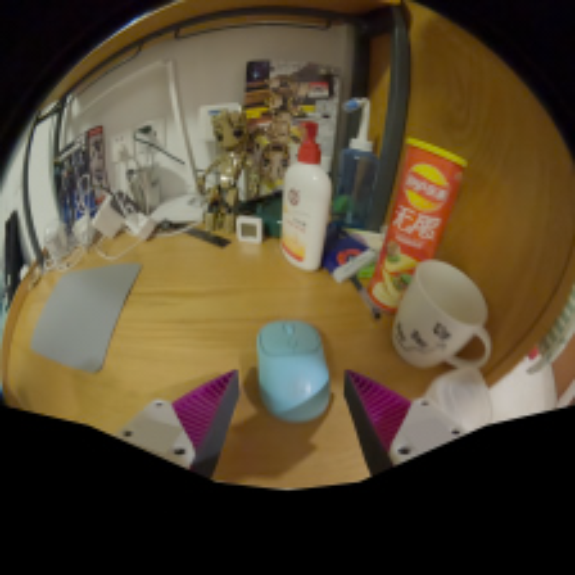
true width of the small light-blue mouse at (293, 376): 5.8 cm.
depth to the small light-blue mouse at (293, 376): 17.4 cm.
